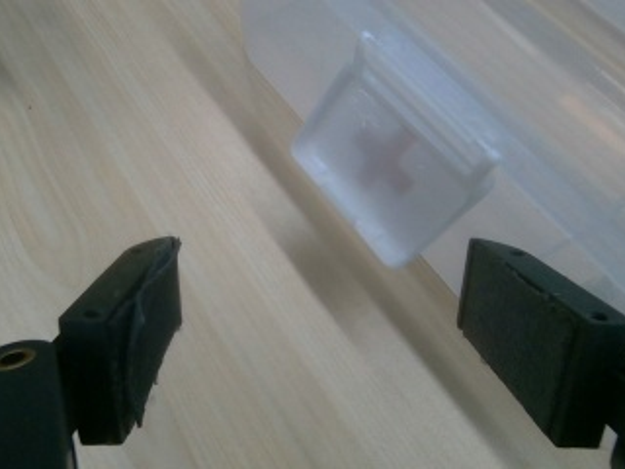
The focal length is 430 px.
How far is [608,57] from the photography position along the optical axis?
28.3cm

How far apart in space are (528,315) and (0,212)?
0.242m

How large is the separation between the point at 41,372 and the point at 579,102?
0.307 meters

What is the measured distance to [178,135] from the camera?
23.5 cm

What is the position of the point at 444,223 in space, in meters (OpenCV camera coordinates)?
(0.045, -0.004, 0.148)

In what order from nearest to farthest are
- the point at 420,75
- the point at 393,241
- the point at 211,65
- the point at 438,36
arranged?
1. the point at 420,75
2. the point at 393,241
3. the point at 211,65
4. the point at 438,36

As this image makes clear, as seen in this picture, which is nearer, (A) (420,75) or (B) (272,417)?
(A) (420,75)

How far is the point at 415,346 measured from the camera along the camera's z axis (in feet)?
0.671

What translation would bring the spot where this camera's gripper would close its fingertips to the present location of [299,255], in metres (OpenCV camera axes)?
(-0.007, 0.002, 0.103)

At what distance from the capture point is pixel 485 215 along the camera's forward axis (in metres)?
0.184

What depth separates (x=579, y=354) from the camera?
7.0 cm

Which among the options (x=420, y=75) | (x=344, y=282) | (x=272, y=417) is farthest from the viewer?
(x=344, y=282)

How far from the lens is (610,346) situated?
0.069 metres

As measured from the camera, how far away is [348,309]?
20.8 cm

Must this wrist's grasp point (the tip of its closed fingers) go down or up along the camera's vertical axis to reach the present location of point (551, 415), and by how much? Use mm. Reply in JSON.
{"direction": "down", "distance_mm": 22}

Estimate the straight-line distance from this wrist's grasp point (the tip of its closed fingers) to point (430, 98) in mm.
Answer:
67

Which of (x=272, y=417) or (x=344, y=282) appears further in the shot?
(x=344, y=282)

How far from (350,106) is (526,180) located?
68 millimetres

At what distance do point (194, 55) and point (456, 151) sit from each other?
0.190m

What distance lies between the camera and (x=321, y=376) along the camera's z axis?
0.195m

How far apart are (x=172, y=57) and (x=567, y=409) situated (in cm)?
26.1

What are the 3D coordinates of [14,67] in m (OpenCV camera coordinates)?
(-0.181, -0.102, 0.243)

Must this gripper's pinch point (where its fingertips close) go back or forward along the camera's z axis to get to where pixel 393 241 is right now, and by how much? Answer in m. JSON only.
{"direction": "forward", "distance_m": 0.047}

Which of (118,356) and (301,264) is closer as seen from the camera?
(118,356)

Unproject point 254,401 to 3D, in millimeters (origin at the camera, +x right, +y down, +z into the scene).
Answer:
(-26, 75, 188)

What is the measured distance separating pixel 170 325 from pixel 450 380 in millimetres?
152

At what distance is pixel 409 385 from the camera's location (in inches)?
7.77
